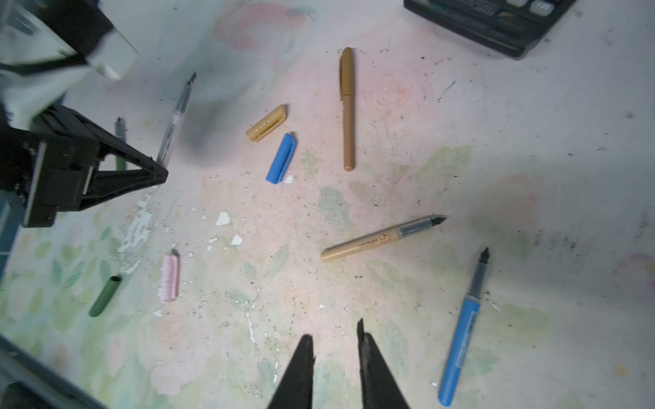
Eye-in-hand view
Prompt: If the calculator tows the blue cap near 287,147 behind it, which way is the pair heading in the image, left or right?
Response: Right.

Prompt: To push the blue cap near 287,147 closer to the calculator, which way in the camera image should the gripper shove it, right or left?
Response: Right.

